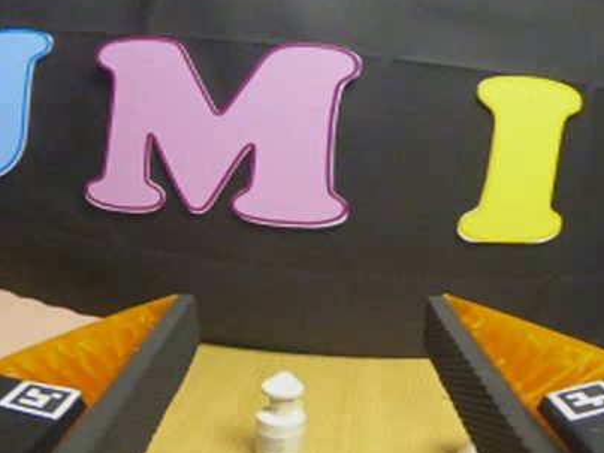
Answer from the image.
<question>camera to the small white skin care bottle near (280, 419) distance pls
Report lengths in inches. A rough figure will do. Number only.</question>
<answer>15</answer>
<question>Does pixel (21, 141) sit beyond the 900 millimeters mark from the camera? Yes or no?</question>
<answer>no</answer>
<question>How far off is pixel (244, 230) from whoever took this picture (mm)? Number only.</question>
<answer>606</answer>
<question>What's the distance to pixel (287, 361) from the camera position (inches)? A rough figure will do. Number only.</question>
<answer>28</answer>
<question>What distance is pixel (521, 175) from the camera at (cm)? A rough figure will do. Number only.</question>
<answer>58</answer>
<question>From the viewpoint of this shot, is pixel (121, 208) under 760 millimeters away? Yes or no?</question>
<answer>yes</answer>
